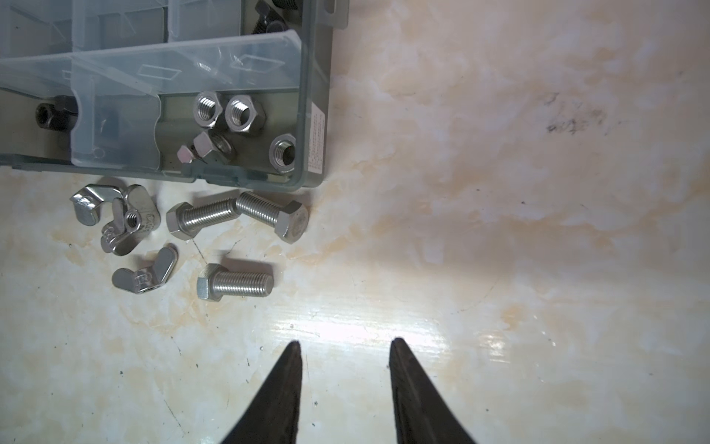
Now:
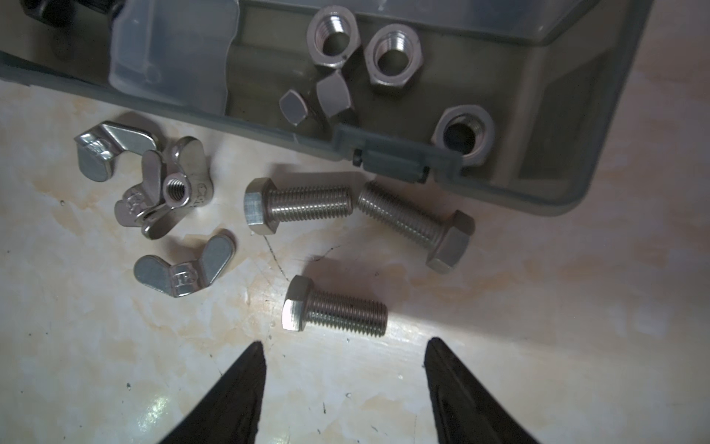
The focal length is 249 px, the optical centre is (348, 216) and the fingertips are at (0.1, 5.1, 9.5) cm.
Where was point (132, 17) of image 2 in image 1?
[83, 120]
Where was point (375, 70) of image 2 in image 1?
[231, 124]
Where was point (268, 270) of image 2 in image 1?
[199, 266]
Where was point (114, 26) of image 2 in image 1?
[73, 128]
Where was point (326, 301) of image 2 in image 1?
[226, 277]
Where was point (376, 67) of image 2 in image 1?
[232, 122]
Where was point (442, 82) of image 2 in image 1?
[280, 121]
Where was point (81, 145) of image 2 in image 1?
[75, 203]
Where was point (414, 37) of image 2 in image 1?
[249, 100]
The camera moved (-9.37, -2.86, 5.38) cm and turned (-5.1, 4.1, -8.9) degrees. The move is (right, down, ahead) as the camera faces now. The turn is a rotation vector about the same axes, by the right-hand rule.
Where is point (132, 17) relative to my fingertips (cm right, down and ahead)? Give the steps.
Match in image 1: (83, 120)
Lens distortion: small
Corrected for the turn = (83, 120) rotated by (5.1, -4.1, 8.9) degrees = (50, 36)
Parallax in x = 50 − 132 = -82 px
Pixels from centre = 50 − 348 = -298 px
Depth = (focal length × move right − pixels from centre × move ahead) / parallax = (249 × (-9.37) − (-298) × 5.38) / (-82) = (-2333.13 − (-1603.24)) / (-82) = -729.89 / (-82) = 8.9 cm
Right of the camera ≈ -7.7 cm
Down from the camera ≈ -6.6 cm
From the fingertips = (right, down, depth) − fingertips = (-7.7, -6.6, 8.9) − (0.1, 5.1, 9.5) = (-7.8, -11.7, -0.6) cm
Would closing now pinch that exact spot? no
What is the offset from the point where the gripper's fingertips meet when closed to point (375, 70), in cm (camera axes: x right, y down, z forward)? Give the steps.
Match in image 1: (231, 124)
Lens distortion: small
Corrected for the turn = (231, 124) rotated by (5.1, -4.1, 8.9) degrees = (222, 74)
Parallax in x = 222 − 375 = -153 px
Pixels from centre = 222 − 348 = -126 px
Depth = (focal length × move right − pixels from centre × move ahead) / parallax = (249 × (-9.37) − (-126) × 5.38) / (-153) = (-2333.13 − (-677.88)) / (-153) = -1655.25 / (-153) = 10.8 cm
Right of the camera ≈ 1.2 cm
Down from the camera ≈ -5.9 cm
From the fingertips = (right, down, depth) − fingertips = (1.2, -5.9, 10.8) − (0.1, 5.1, 9.5) = (1.1, -11.0, 1.3) cm
Would closing now pinch that exact spot? no
